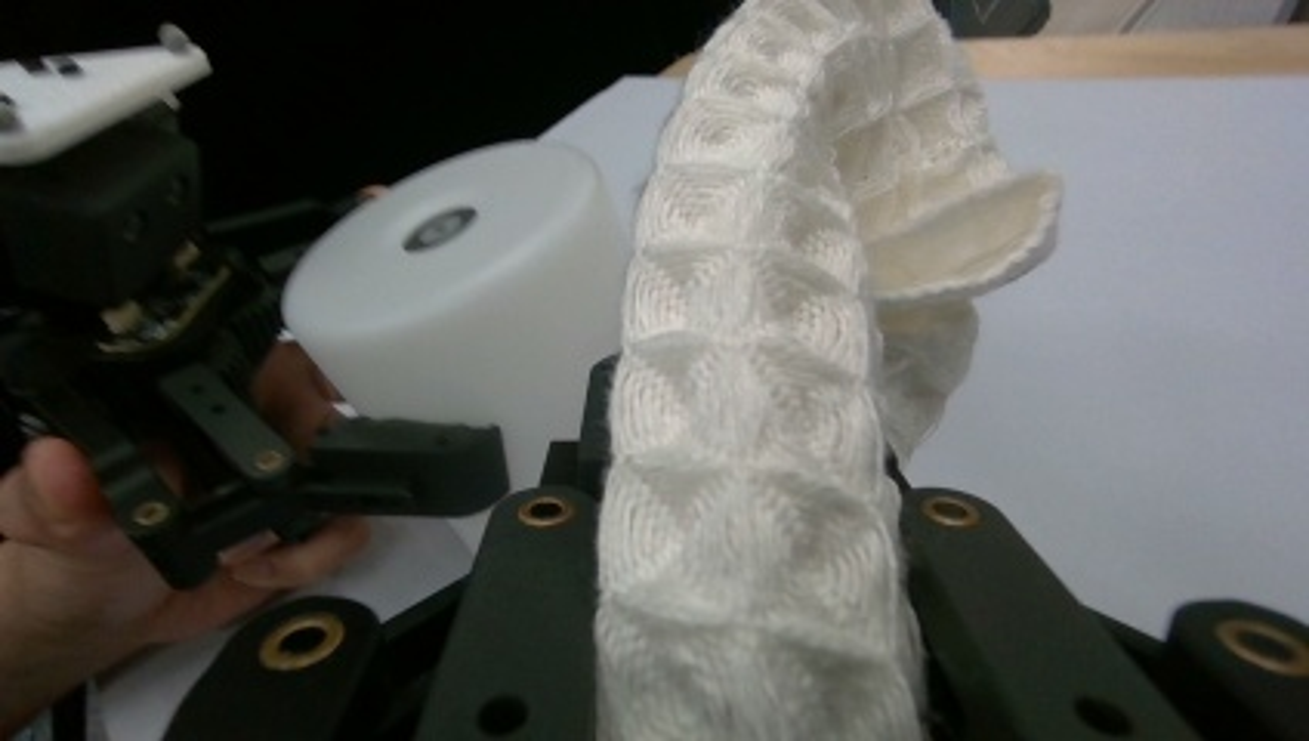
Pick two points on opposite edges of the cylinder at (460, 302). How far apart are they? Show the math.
Real size ~ 8.1 cm
Endpoints: (403, 415), (542, 143)
Size in the image = sqrt((542 - 403)**2 + (415 - 143)**2) = 305 px
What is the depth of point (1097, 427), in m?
0.20
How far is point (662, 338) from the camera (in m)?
0.07
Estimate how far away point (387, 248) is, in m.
0.17
